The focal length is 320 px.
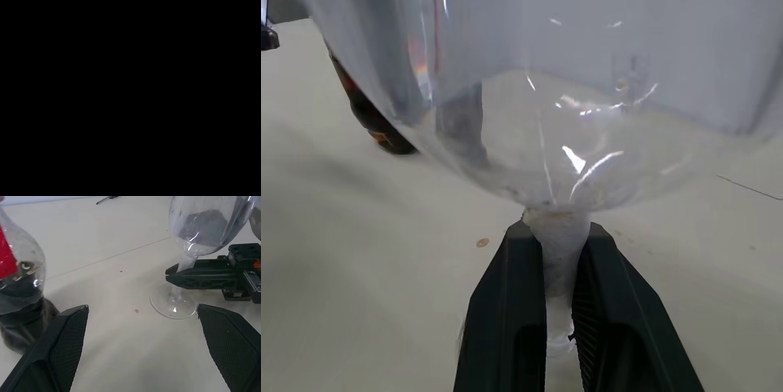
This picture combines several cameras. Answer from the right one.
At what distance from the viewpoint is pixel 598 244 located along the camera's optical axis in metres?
0.075

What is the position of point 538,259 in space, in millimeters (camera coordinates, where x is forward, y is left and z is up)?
(70, -5, -14)

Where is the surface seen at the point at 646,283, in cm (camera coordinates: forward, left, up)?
(6.8, -2.7, -1.9)

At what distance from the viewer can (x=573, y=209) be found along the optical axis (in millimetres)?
72

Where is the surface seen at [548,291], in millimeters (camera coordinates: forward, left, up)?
(79, -8, -23)

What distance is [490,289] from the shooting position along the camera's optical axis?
6.5 cm

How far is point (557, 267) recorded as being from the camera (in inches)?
2.96

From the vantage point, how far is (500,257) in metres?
0.073

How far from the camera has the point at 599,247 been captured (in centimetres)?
7.4

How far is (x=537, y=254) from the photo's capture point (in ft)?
0.235

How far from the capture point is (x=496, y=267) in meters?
0.070

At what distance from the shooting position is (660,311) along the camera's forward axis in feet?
0.209
